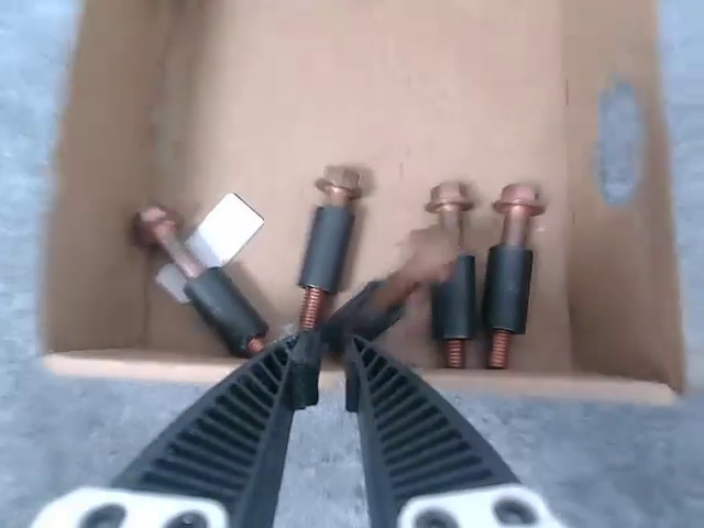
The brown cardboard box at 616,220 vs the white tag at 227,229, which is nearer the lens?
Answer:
Comparing the brown cardboard box at 616,220 and the white tag at 227,229, the smaller distance from the camera belongs to the brown cardboard box.
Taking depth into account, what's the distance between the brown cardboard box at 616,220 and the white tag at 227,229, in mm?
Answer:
The brown cardboard box at 616,220 and the white tag at 227,229 sit about 157 millimeters from each other.
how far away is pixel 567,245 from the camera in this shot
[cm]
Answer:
In this image, the depth of pixel 567,245 is roughly 21.6 centimeters.
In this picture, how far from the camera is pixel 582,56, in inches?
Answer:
Pixel 582,56 sits 8.2 inches from the camera.
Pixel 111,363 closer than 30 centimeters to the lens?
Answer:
Yes.
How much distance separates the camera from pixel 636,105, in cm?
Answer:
Seen from the camera, pixel 636,105 lies at a depth of 17.1 centimeters.
